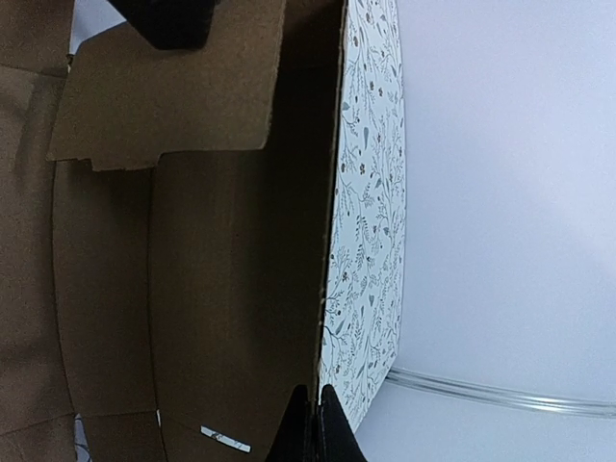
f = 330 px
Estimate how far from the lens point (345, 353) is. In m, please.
0.445 metres
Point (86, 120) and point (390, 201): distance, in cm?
51.0 centimetres
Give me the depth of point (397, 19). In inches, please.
20.7 inches
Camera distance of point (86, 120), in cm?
9.1 centimetres
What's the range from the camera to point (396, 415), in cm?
65.8 centimetres
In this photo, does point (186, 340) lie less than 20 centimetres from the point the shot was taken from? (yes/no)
Yes
